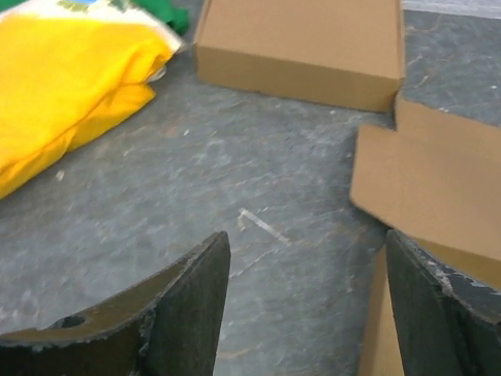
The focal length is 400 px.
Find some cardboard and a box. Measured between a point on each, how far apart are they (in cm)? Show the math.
Cardboard: pixel (379, 365), depth ≈ 36.3 cm
Box: pixel (285, 31), depth ≈ 50.7 cm
Difference across the image ≈ 37.0 cm
Depth difference = 50.7 − 36.3 = 14.4 cm
Total distance = √(difference across the image² + depth difference²) = √(37.0² + 14.4²) = 39.7 cm
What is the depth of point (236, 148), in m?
0.490
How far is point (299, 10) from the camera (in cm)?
52.9
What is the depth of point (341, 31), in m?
0.523
